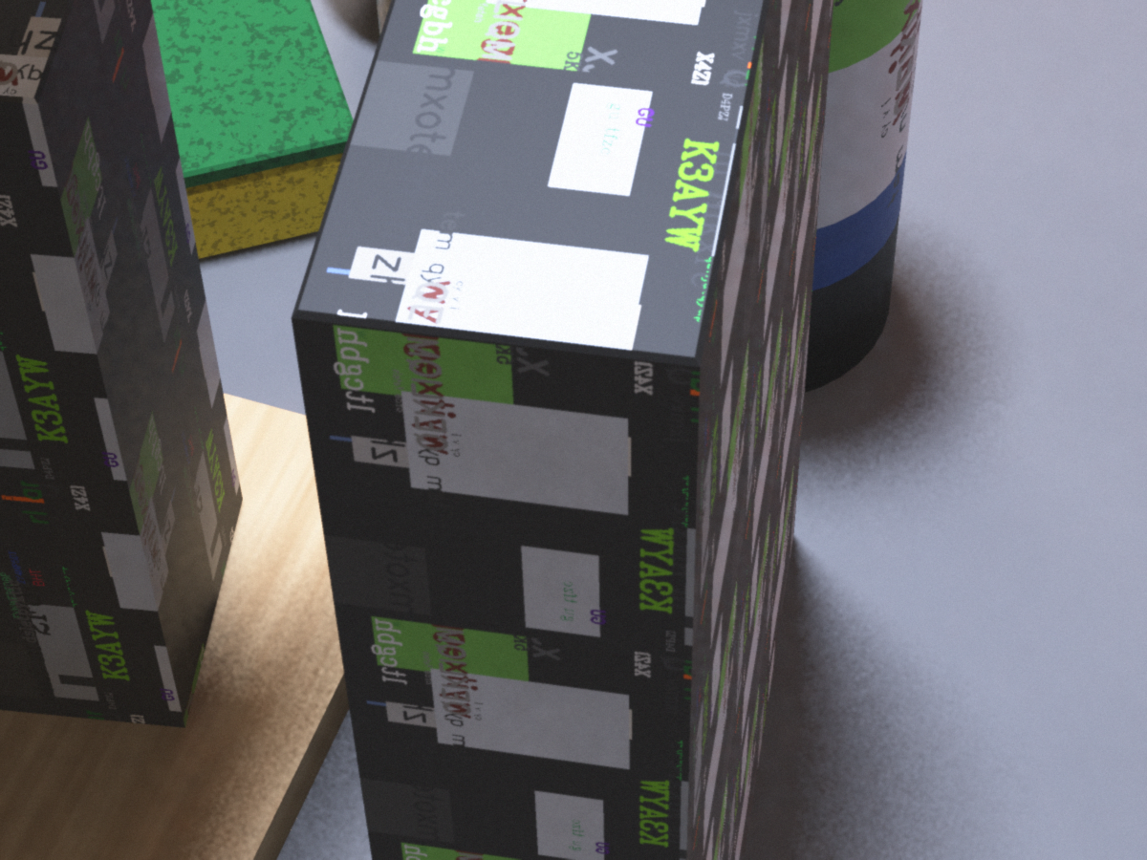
[request] What depth would a depth sensor at the camera report for the point at (1127, 292) (cm)? Digits only.
[reply] 73.6
[request] How far do you reckon the point at (638, 429) is from the point at (271, 789) (cm)? Digits only.
[reply] 30.7
[request] How far from the point at (481, 579) is the point at (299, 214) (cm)? Digits only.
[reply] 38.8
[request] Give me the direct distance from the point at (263, 670) to the point at (1127, 292). Give it in cm. Digits only.
[reply] 25.7
[request] What's the camera depth reading for the point at (271, 789) (cm)? Digits only.
[reply] 62.5
[request] Could you estimate how far the point at (465, 133) is from the camera (cm)? Digits only.
[reply] 35.3
[request] How far off is the point at (263, 670) from whoever took this picture (cm)? Digits only.
[reply] 64.6
